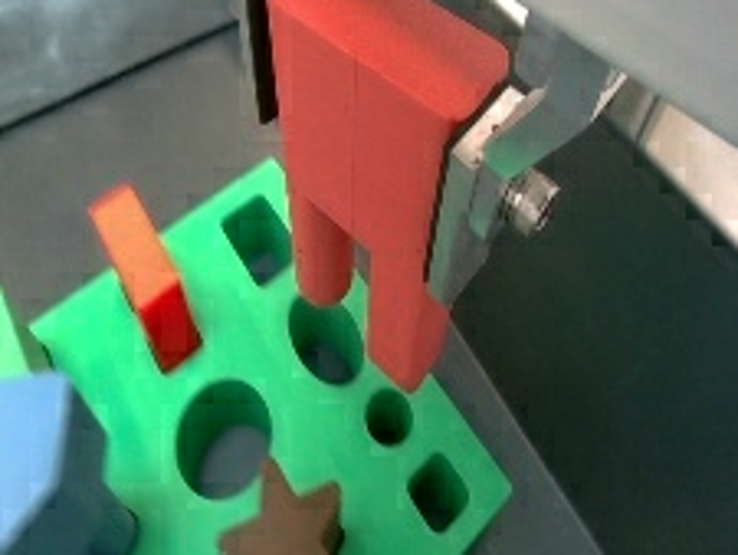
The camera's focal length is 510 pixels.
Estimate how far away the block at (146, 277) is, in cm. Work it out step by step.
Real span ≈ 2.7 cm
Edges: (123, 288), (173, 265)
Span in pixels = √((173 - 123)² + (288 - 265)²) = 55 px
Depth = focal length · real span / span in pixels = 510 · 2.7 / 55 = 25.0 cm
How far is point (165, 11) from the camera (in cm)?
49.8
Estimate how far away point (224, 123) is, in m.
0.462
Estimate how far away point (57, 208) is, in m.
0.418
